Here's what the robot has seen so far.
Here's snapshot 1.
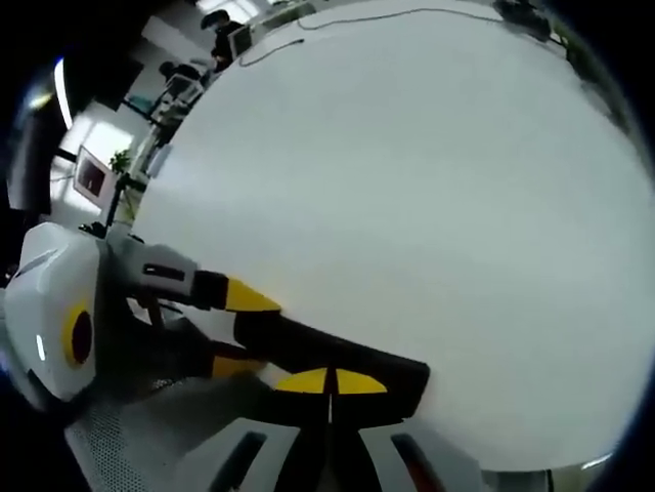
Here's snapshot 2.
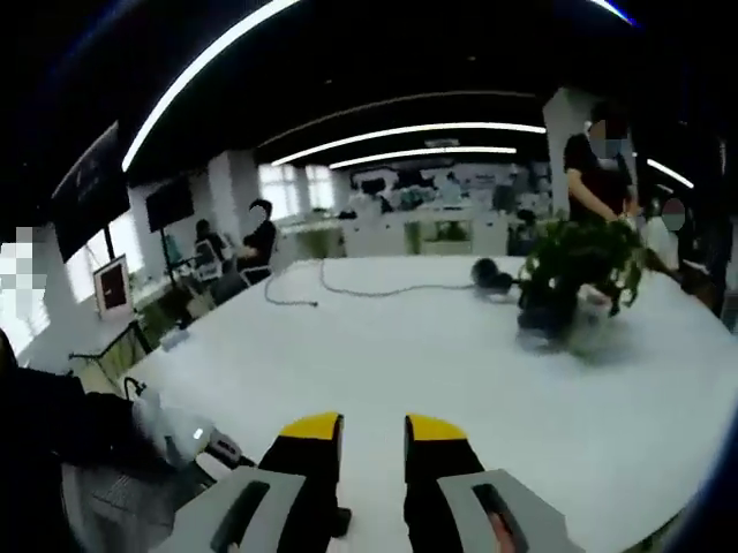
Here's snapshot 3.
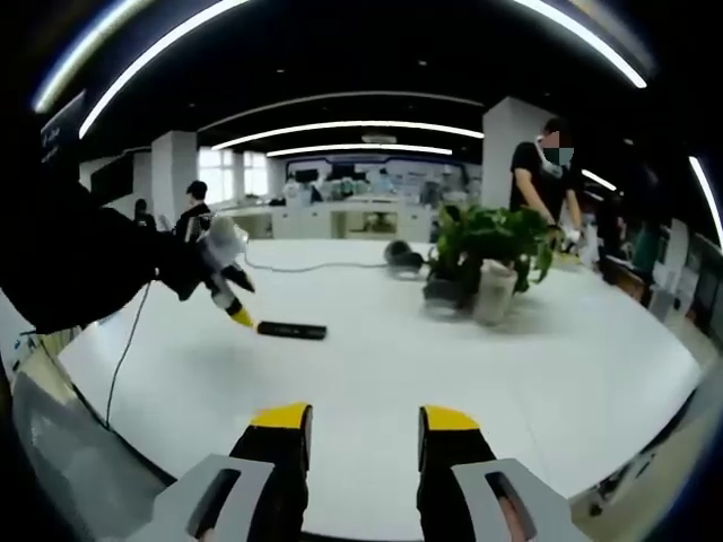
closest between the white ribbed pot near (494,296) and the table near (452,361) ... the table
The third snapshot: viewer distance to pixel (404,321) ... 0.513 m
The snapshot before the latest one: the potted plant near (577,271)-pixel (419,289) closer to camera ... the potted plant near (577,271)
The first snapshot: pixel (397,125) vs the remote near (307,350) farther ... pixel (397,125)
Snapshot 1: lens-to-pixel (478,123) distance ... 0.124 m
